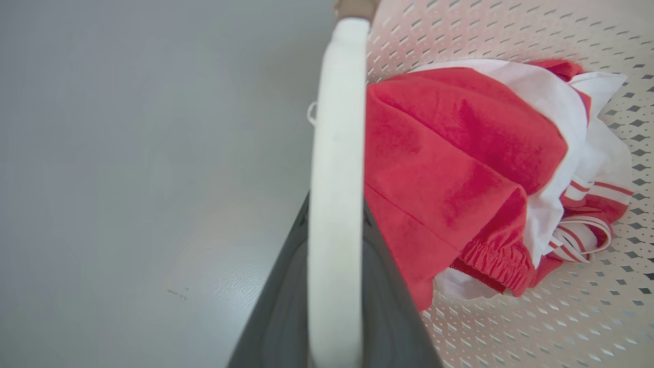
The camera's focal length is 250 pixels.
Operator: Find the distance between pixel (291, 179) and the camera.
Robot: ~0.197 m
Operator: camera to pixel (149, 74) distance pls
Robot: ~0.175 m
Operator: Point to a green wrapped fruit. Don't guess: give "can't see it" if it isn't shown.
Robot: can't see it
